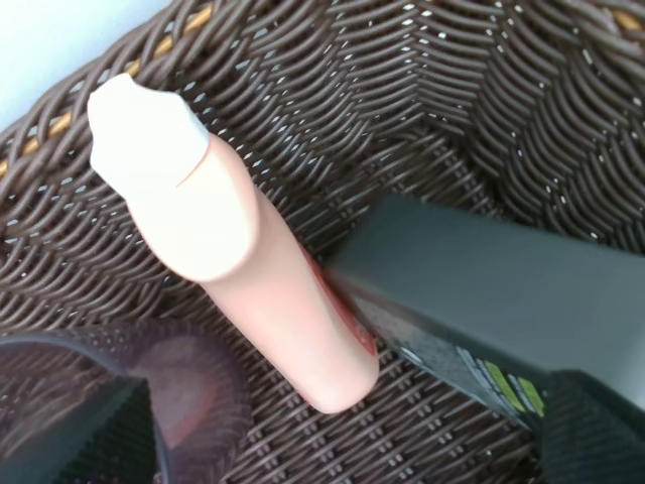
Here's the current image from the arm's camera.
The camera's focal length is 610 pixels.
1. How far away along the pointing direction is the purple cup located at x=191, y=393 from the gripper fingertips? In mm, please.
49 mm.
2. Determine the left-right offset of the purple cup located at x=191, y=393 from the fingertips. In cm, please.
Left: 4 cm.
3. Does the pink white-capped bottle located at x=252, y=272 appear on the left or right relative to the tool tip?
Left.
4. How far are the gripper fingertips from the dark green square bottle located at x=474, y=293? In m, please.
0.05 m.
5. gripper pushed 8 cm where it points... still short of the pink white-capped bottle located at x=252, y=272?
No.
